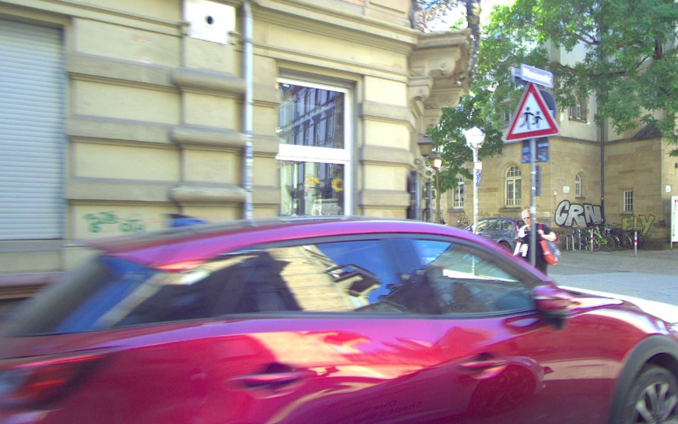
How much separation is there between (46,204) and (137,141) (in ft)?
3.88

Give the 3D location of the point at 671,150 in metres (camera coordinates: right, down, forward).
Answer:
(13.43, -2.37, 17.08)

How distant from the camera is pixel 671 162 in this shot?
2028 cm

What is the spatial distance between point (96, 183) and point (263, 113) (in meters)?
2.21

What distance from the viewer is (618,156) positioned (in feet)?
69.9

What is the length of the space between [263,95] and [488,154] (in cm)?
1996

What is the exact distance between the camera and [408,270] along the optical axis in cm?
354

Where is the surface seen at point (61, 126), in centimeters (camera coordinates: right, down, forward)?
(-296, -88, 484)

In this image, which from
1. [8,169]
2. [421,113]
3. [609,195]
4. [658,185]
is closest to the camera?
[8,169]

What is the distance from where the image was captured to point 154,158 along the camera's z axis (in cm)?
536

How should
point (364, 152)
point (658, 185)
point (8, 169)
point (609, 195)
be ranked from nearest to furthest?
point (8, 169) < point (364, 152) < point (658, 185) < point (609, 195)

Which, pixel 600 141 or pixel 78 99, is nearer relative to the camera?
pixel 78 99

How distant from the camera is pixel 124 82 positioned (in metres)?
5.18

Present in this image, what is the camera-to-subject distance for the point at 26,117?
493cm

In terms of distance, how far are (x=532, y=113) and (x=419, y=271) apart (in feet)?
10.8

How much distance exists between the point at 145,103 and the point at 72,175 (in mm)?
1113

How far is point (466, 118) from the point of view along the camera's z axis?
23098 mm

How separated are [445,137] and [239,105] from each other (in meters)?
17.7

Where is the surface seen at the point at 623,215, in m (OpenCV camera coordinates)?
(14.08, 0.15, 21.08)

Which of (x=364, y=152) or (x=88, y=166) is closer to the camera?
(x=88, y=166)

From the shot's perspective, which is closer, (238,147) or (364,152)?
(238,147)

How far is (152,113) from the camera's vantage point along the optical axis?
530cm

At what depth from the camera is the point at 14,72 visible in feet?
16.2
